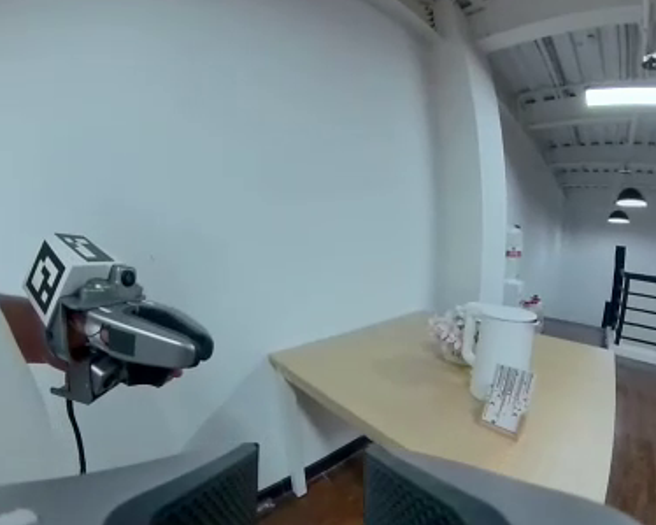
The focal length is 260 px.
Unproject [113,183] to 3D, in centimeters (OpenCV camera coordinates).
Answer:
(-60.4, -25.5, 63.6)

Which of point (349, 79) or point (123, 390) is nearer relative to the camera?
point (123, 390)

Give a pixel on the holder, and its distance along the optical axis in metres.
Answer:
(507, 394), 0.442 metres

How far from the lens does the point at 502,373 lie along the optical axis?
0.465 meters

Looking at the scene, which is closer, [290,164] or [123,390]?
[123,390]

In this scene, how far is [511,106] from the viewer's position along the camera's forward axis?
2.725m

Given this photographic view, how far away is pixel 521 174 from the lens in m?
2.875

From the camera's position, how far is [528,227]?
9.758 feet

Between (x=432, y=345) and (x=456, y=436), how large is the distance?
20.59 inches

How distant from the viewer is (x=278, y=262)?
37.43 inches

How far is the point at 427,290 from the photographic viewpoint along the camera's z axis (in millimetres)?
1526

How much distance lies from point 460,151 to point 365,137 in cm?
70.0

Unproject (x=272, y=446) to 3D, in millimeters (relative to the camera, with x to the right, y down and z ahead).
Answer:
(-227, 758, 916)

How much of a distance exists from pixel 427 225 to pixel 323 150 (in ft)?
2.510

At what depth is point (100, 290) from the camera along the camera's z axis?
7.56 inches

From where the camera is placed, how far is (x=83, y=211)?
58.5 cm

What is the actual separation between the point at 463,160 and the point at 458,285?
75.2cm

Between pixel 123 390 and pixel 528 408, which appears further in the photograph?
pixel 123 390
